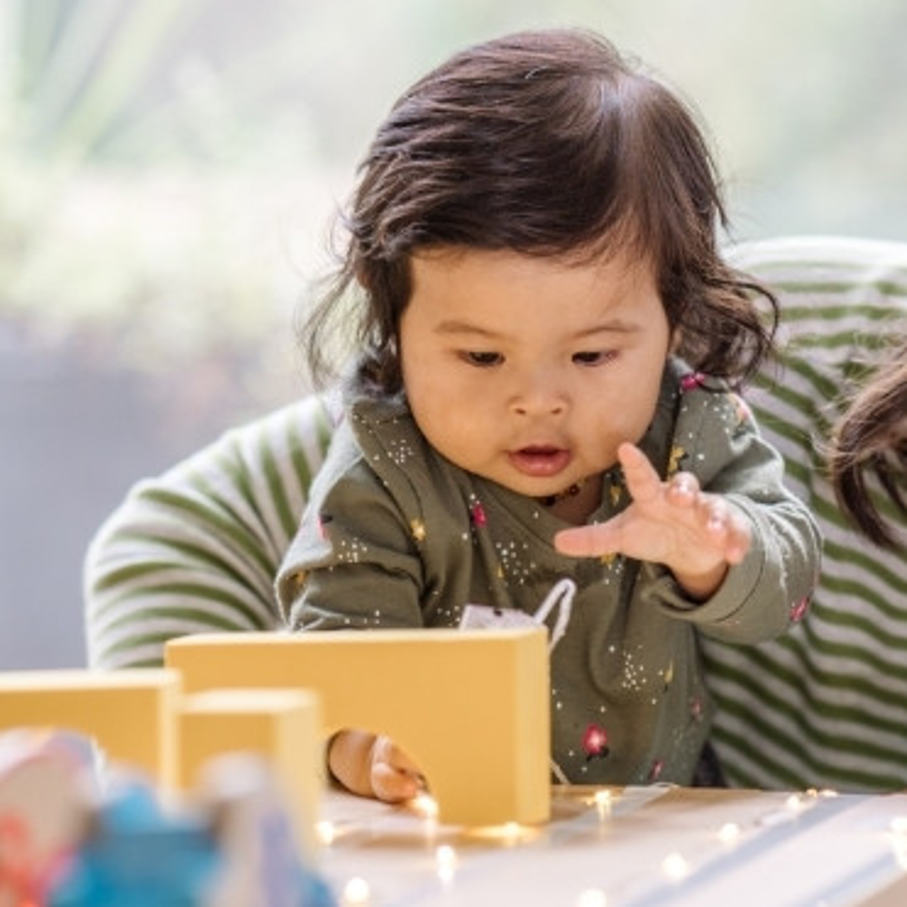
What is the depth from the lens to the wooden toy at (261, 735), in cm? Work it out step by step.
Edges: (305, 691), (306, 849)
Real span across the line of sight ~ 4.9 cm
Span in the image = sqrt((306 - 305)**2 + (849 - 691)**2) = 158 px
Focal length ~ 3830 px
Distance from the camera = focal length * real span / span in the image = 3830 * 4.9 / 158 = 118.8 cm
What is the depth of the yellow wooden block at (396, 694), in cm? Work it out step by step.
Edges: (165, 667), (549, 662)
Real span across the line of sight ~ 13.8 cm
Span in the image = sqrt((549 - 165)**2 + (667 - 662)**2) = 384 px
Distance from the camera = focal length * real span / span in the image = 3830 * 13.8 / 384 = 137.6 cm
